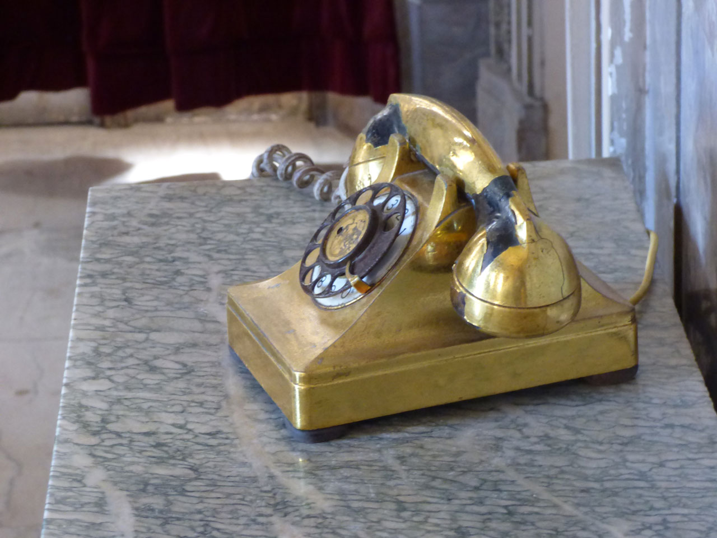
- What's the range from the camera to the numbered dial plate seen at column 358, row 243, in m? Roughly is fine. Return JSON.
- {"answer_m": 0.74}
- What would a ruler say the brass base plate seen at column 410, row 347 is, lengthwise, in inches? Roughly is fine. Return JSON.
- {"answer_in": 8}
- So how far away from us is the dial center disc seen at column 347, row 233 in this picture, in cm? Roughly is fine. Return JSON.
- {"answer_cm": 76}
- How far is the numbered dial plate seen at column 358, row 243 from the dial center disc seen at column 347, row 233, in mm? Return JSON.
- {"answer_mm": 21}
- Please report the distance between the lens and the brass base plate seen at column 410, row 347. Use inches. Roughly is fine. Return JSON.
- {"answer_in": 28}
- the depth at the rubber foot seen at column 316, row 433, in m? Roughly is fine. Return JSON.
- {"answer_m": 0.71}
